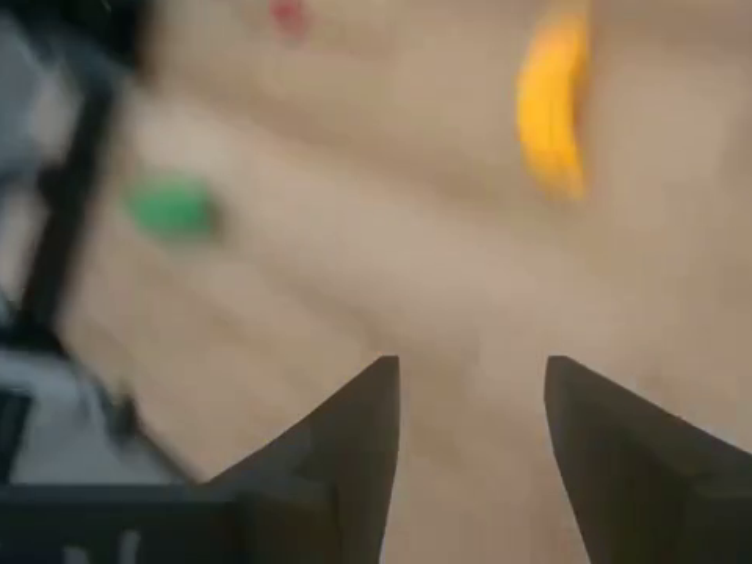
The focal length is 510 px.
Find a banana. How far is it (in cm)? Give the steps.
Location: (552, 71)
Edge pixels: (517, 102), (575, 104)
Span in pixels = sqrt((575 - 517)^2 + (104 - 102)^2) = 58 px
Physical span: about 3.5 cm
Depth = focal length * physical span / span in pixels = 510 * 3.5 / 58 = 30.8 cm
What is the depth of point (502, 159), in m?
0.34
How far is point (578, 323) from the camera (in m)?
0.31
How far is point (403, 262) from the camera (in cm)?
36.8
